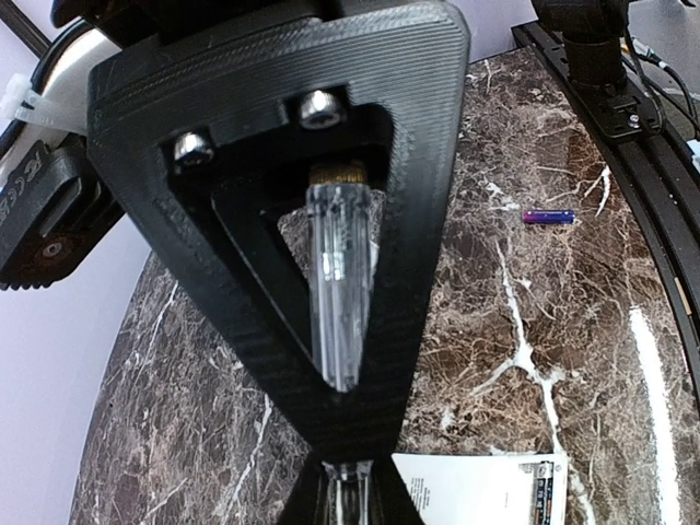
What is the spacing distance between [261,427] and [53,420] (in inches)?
16.16

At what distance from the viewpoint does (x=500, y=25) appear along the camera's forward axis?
46.0 centimetres

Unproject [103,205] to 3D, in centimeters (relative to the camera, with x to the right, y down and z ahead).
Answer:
(-7.5, -1.9, 10.2)

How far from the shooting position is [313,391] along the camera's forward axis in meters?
0.064

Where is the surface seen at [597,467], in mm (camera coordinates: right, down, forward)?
(151, 120, 162)

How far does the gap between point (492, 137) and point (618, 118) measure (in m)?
0.135

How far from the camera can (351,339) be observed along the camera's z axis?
0.069 meters

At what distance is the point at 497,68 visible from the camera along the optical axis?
0.417 meters

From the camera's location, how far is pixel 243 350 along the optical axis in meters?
0.062

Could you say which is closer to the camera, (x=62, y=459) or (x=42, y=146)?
(x=42, y=146)

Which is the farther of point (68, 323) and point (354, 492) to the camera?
point (68, 323)

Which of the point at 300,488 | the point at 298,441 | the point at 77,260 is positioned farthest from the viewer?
the point at 298,441

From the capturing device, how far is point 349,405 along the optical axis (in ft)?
0.211

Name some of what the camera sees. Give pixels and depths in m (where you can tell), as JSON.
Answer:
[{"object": "dark battery", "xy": [540, 488], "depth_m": 0.165}, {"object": "clear-handled screwdriver", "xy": [341, 295]}]

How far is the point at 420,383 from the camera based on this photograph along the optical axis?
25.7cm

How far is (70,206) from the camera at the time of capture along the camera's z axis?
88mm

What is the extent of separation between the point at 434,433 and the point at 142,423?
35.8cm
